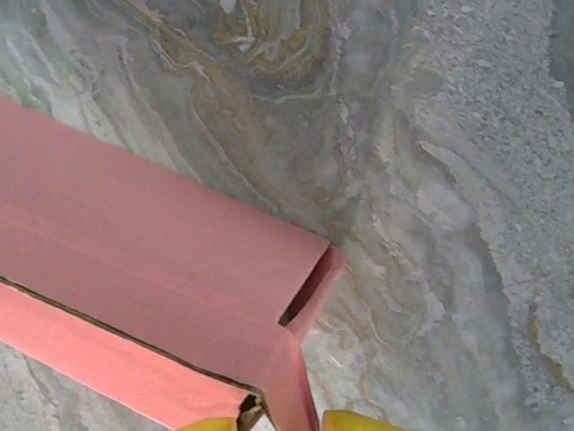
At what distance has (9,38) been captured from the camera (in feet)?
0.832

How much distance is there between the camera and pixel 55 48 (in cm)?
25.0

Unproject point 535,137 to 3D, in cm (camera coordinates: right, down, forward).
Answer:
(9.9, -3.1, 22.1)

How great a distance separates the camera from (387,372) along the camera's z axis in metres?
0.235

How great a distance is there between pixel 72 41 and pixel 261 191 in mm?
111

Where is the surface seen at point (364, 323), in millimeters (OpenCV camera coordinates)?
(33, 47, 236)

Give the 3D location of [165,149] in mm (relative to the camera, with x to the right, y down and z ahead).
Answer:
(-54, -30, 245)

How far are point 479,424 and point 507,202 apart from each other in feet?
0.312

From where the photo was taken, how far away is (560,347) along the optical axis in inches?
8.81

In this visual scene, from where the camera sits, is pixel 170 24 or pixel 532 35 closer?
pixel 532 35

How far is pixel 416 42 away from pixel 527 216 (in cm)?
8.4

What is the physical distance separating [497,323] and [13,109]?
227 millimetres

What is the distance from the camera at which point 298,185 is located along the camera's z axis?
0.237 metres

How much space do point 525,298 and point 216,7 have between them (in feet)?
0.588

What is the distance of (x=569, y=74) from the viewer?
218 mm

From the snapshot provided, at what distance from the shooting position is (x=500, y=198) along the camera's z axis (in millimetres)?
224

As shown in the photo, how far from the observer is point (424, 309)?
0.759ft

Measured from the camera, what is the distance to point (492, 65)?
222mm

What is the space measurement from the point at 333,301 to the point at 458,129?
0.291 feet
